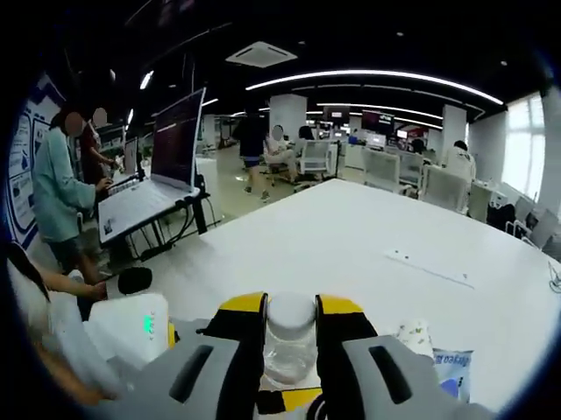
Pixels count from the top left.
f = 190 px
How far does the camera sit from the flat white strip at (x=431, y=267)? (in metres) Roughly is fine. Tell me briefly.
Approximately 0.4 meters.
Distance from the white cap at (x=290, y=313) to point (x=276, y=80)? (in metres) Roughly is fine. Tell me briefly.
5.2 meters or so.
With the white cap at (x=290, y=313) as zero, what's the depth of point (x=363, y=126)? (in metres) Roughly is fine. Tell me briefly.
Around 2.8 meters deeper.
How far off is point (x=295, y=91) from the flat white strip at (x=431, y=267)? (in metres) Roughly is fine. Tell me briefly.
Estimated: 6.1 meters.
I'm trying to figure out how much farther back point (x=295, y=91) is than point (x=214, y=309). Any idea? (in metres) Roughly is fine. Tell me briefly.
It's 4.7 meters deeper.
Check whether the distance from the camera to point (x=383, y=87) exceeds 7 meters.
No.
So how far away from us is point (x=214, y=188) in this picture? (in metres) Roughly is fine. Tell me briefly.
Around 1.9 meters.
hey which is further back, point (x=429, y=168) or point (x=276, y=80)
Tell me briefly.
That would be point (x=276, y=80).
